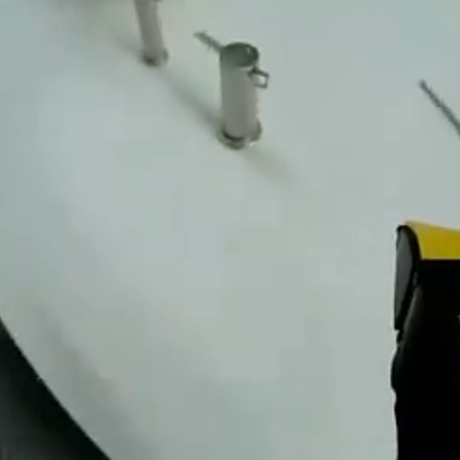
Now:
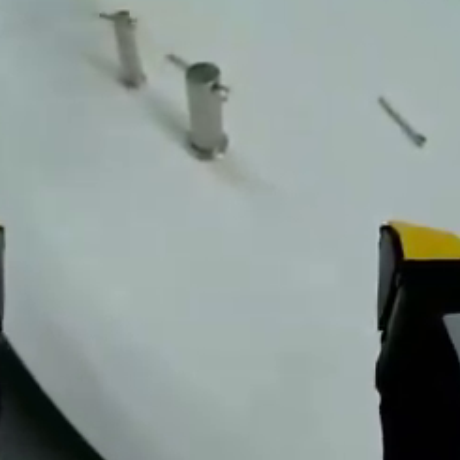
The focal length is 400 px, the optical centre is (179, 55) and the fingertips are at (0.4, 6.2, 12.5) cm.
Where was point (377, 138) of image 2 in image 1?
[417, 127]
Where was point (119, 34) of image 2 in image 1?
[139, 6]
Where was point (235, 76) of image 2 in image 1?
[271, 59]
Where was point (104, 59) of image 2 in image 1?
[124, 33]
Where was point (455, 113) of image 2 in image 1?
out of view
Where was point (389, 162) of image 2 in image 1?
[430, 153]
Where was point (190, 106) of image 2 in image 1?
[223, 90]
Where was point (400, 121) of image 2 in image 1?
[444, 108]
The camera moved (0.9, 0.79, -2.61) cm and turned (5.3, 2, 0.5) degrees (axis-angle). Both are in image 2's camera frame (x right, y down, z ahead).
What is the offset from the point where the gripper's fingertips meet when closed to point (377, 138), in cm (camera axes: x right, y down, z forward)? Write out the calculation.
Same point in image 1: (417, 127)
Lens distortion: too large to triangulate
Depth by eye: about 24.5 cm
Right of the camera: about 13.5 cm
Down from the camera: about 5.7 cm
From the fingertips = (right, down, depth) - fingertips = (13.5, 5.7, 24.5) - (0.4, 6.2, 12.5) = (13.1, -0.5, 12.0) cm
Would the fingertips close on that exact spot? no
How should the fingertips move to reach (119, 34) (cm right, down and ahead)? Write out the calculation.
Same point in image 1: (139, 6)
Lens distortion: small
Without the rotation = (139, 6) rotated by (-5.3, -2, -0.5) degrees = (125, 44)
Disparity in y = 44 - 34 = 10 px
Pixels from centre = 44 - 55 = -11 px
Depth = (focal length * move down - pixels from centre * move ahead) / disparity = (400 * 0.79 - (-11) * (-2.61)) / 10 = (316 - 28.71) / 10 = 287.29 / 10 = 28.7 cm
Right of the camera = (x - centre x) * depth / focal length = (119 - 179) * 28.7 / 400 = -4.3 cm
Down from the camera = (y - centre y) * depth / focal length = (34 - 55) * 28.7 / 400 = -1.5 cm
From the fingertips = (right, down, depth) - fingertips = (-4.3, -1.5, 28.7) - (0.4, 6.2, 12.5) = (-4.7, -7.7, 16.2) cm
Would the fingertips close on that exact spot? no
